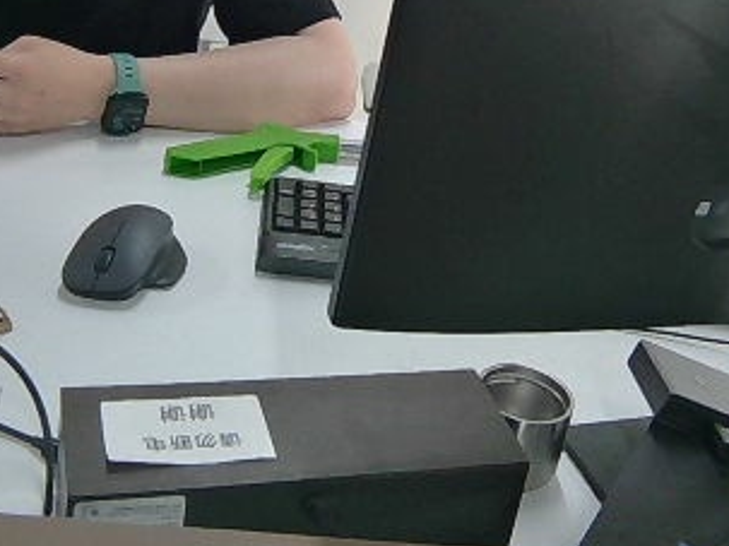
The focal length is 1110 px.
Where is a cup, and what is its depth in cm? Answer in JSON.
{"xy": [530, 400], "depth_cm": 64.5}
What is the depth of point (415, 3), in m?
0.45
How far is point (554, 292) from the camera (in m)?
0.54
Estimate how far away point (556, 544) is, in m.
0.61
